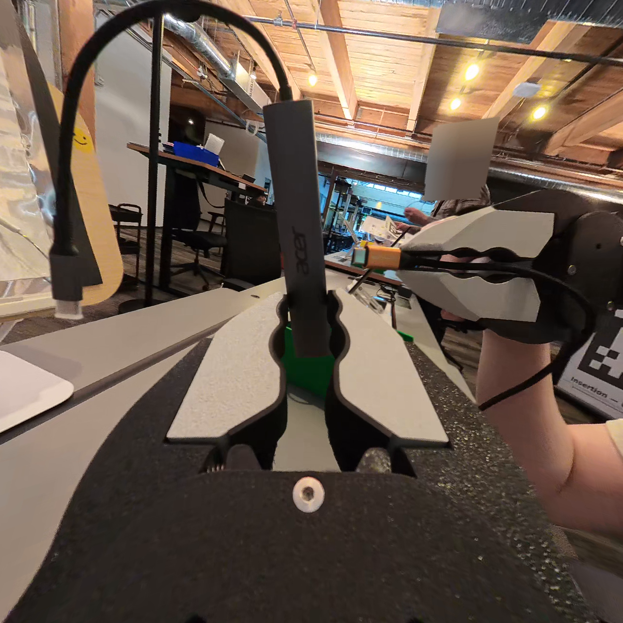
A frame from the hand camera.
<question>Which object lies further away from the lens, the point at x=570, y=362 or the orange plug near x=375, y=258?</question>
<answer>The point at x=570, y=362</answer>
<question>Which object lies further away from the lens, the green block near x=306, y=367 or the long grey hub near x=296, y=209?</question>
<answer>The green block</answer>
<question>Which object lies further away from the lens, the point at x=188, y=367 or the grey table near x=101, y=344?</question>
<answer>The grey table near x=101, y=344</answer>
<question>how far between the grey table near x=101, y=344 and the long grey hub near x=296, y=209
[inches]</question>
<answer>18.6 inches</answer>
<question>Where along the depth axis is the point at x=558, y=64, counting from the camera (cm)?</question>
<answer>314.9 centimeters</answer>
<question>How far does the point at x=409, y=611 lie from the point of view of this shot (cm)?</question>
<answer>3.7 centimeters</answer>
